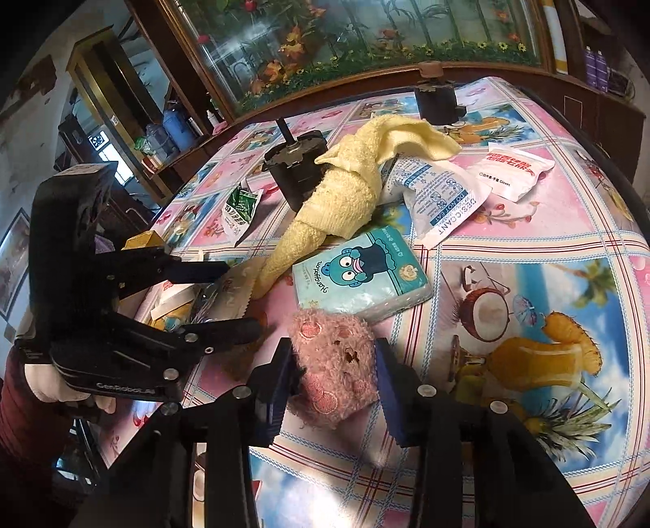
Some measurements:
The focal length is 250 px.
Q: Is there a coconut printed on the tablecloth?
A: Yes, a halved coconut is printed on it.
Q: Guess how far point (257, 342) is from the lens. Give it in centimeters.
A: about 16.4 cm
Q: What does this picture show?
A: Black gripper jaws are positioned around a fuzzy pink object on a table covered with a colourful cloth and scattered with small packets and a yellow towel-like cloth.
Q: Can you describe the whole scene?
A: A table with a fruit-printed cloth holds a fuzzy pink item, a teal package with a cartoon face, a twisted pale yellow cloth and several small packets. Black gripper jaws reach in from the bottom, and another black device is at the left near a gloved hand. Behind the table is a wood-framed panel showing plants and flowers.
